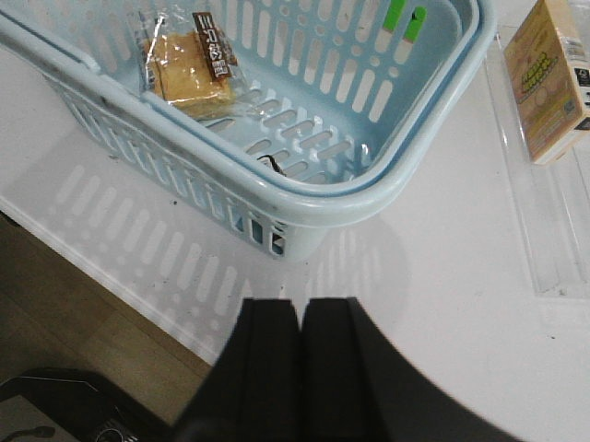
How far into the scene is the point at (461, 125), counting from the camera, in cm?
It's roughly 49.1 centimetres from the lens.
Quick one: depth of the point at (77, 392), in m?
1.002 metres.
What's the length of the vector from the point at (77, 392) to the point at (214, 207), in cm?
About 84.7 centimetres apart.
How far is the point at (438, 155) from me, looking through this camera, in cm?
It's roughly 47.2 centimetres from the lens.
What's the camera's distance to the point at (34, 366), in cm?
I'd estimate 104.3 centimetres.
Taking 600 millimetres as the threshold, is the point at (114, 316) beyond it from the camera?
yep
